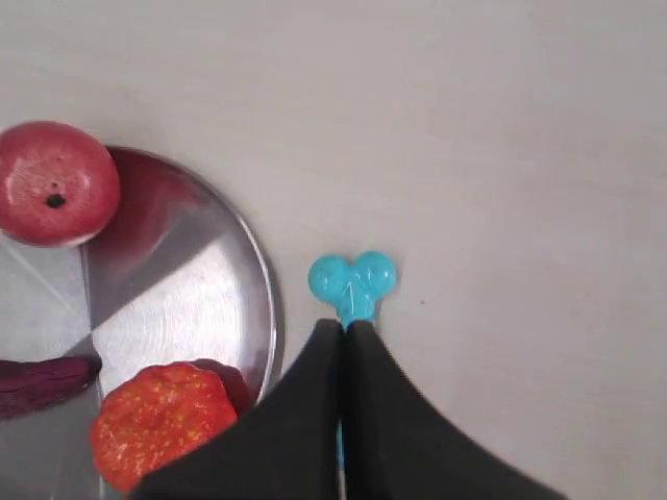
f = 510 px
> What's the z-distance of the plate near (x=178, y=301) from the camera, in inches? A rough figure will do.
The plate near (x=178, y=301) sits about 14 inches away.
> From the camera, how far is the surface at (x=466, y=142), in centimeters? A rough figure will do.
39 centimeters or so.
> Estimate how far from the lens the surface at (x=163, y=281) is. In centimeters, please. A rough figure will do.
It's about 37 centimeters away.
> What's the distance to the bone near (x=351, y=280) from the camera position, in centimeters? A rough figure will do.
It's about 35 centimeters away.
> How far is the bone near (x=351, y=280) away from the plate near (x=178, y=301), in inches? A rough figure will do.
It comes to 5 inches.
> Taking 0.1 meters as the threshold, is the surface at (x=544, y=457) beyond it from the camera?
Yes.
